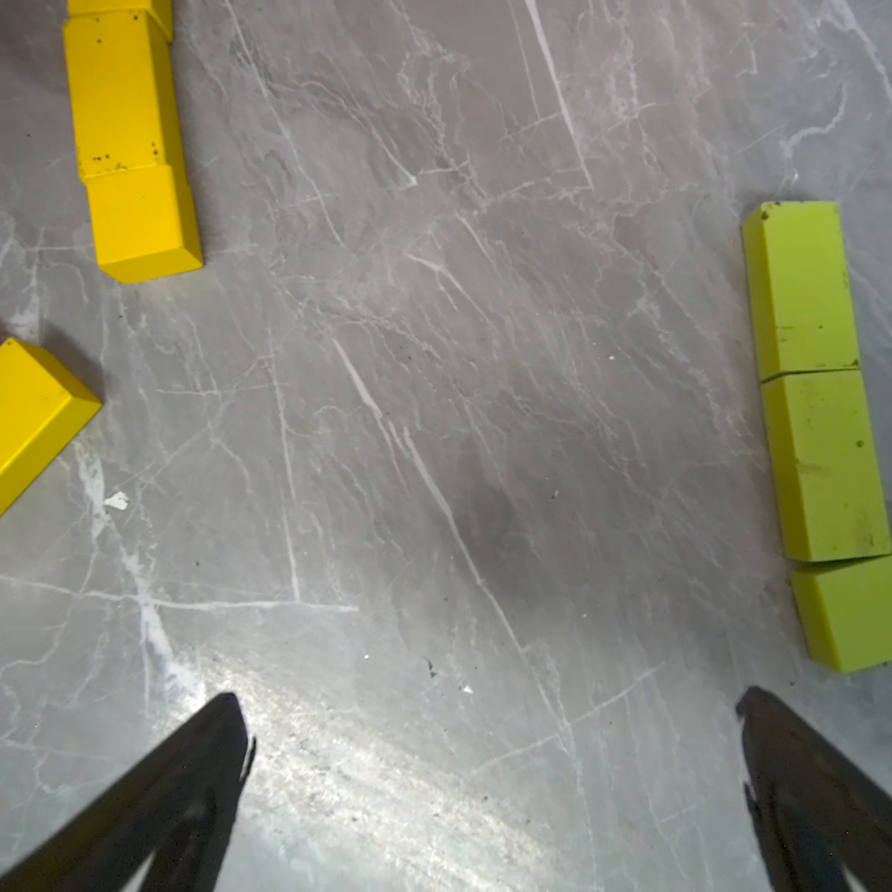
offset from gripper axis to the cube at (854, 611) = Right: 119 mm and down: 35 mm.
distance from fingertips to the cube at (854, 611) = 139 mm.
